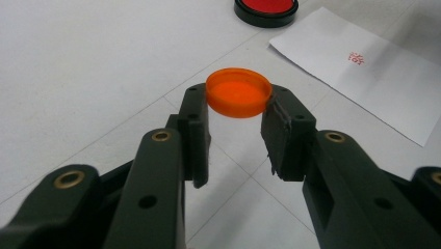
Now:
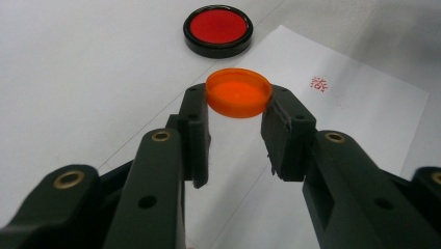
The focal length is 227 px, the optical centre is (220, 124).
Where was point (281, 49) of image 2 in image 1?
[322, 26]
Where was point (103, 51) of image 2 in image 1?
[156, 10]
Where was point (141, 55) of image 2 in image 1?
[191, 17]
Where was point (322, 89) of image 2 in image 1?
[359, 63]
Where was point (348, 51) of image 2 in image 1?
[387, 35]
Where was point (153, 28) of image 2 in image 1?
out of view
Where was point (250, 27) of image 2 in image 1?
[295, 2]
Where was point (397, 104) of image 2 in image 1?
[434, 85]
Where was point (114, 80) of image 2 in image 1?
[166, 34]
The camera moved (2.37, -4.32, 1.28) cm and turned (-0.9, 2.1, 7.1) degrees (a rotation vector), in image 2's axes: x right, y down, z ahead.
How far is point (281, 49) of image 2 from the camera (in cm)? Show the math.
Same point in image 1: (322, 26)
Lens distortion: small
Without the rotation = (322, 26) rotated by (0.9, -2.1, -7.1) degrees = (300, 12)
Disparity in y = 12 − 49 = -37 px
Pixels from centre = 12 − 124 = -112 px
Depth = (focal length × move down − pixels from centre × move ahead) / disparity = (227 × (-4.32) − (-112) × 1.28) / (-37) = (-980.64 − (-143.36)) / (-37) = -837.28 / (-37) = 22.6 cm
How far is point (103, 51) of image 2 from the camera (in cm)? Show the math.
Same point in image 1: (156, 10)
Lens distortion: small
Without the rotation = (156, 10) rotated by (0.9, -2.1, -7.1) degrees = (132, 14)
Disparity in y = 14 − 51 = -37 px
Pixels from centre = 14 − 124 = -110 px
Depth = (focal length × move down − pixels from centre × move ahead) / disparity = (227 × (-4.32) − (-110) × 1.28) / (-37) = (-980.64 − (-140.8)) / (-37) = -839.84 / (-37) = 22.7 cm
